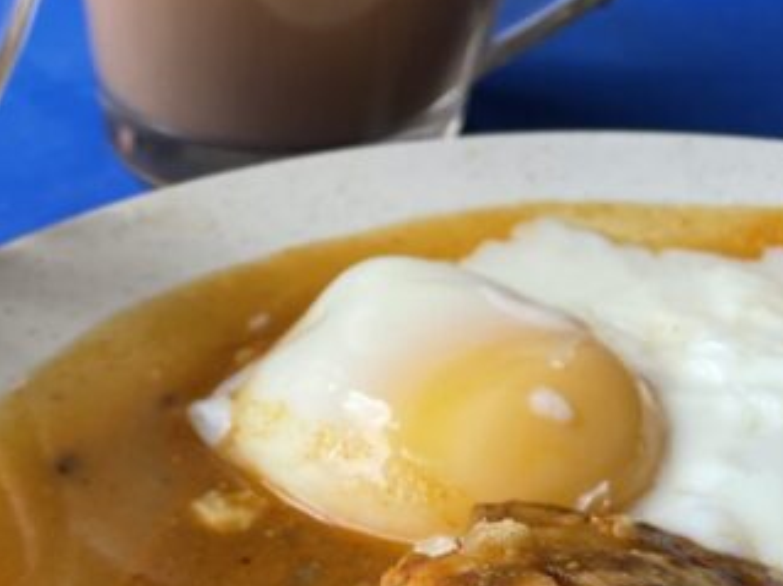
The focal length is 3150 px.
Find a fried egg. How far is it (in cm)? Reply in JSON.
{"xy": [433, 403], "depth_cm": 34.0}
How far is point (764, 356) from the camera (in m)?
0.35
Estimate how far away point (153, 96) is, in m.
0.41
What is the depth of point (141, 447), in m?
0.35
